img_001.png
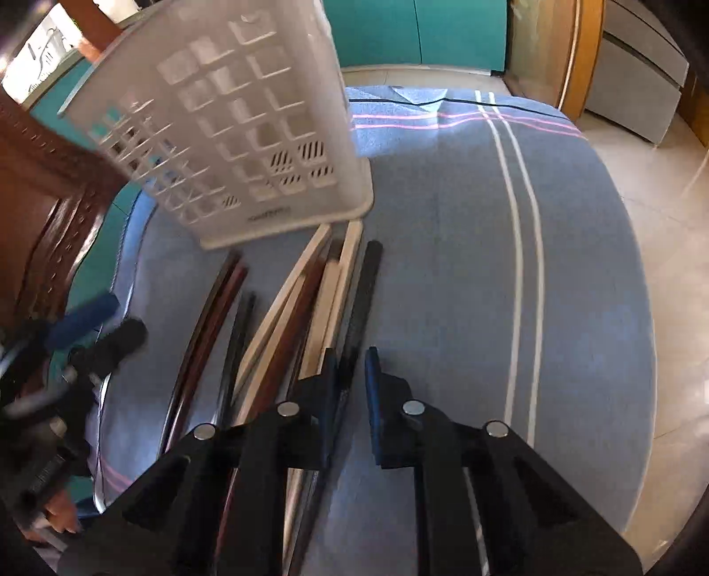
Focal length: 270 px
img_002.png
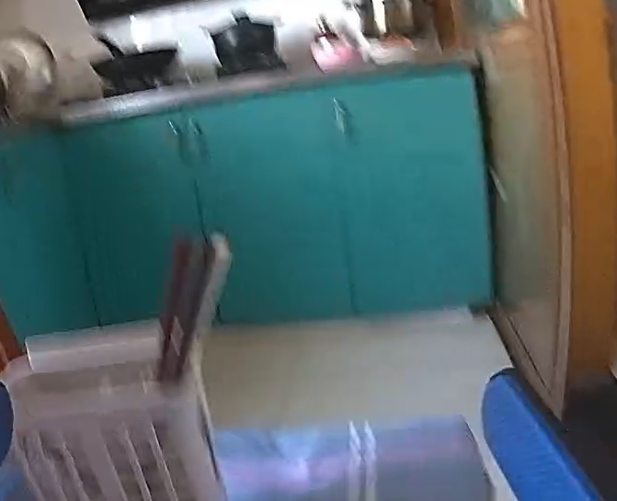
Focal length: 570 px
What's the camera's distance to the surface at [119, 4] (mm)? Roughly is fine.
1833
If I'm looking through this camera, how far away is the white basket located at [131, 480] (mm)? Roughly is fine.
342
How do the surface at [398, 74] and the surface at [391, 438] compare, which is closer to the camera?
surface at [391, 438]
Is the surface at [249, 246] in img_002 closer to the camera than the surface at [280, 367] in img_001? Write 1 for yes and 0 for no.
0
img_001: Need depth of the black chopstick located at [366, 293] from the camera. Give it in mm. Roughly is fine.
114
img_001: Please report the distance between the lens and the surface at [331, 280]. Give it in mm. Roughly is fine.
119
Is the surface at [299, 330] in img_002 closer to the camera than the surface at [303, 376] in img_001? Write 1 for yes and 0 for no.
0
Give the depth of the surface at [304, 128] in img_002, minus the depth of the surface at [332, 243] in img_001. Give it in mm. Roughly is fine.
1392
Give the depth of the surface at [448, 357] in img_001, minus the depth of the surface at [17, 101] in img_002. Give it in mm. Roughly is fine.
-1453
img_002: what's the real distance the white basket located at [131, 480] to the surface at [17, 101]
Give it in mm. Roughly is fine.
1565
